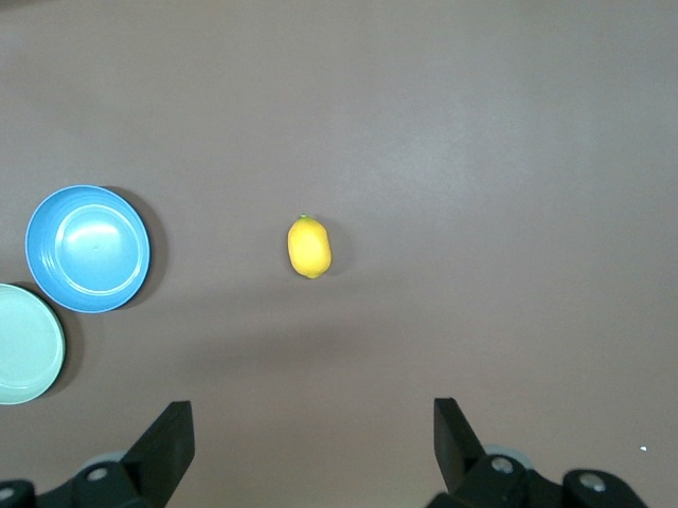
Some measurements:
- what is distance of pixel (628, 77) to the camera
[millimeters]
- The depth is 574 millimeters.
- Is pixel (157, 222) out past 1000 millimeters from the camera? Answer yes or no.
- No.
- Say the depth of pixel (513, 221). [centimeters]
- 60.3 centimeters, roughly.
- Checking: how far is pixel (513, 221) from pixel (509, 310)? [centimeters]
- Around 13.4 centimeters.
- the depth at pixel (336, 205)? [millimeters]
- Maybe 618 millimeters.
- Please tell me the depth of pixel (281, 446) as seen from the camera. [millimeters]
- Close to 659 millimeters.
